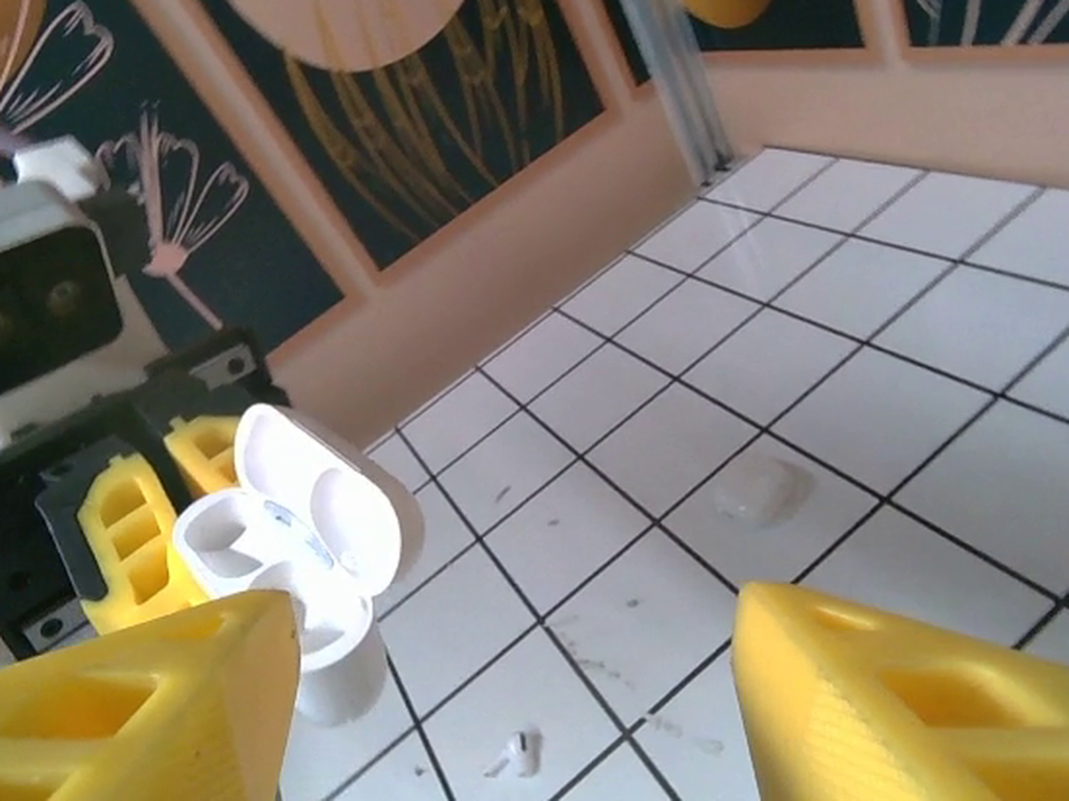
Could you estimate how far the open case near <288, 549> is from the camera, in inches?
Somewhere near 6.4 inches.

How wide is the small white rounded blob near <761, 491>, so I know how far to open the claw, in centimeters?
roughly 5.4 centimeters

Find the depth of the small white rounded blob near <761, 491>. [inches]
Approximately 19.2 inches.

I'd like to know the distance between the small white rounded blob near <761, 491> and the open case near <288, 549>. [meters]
Straight line: 0.394 meters.

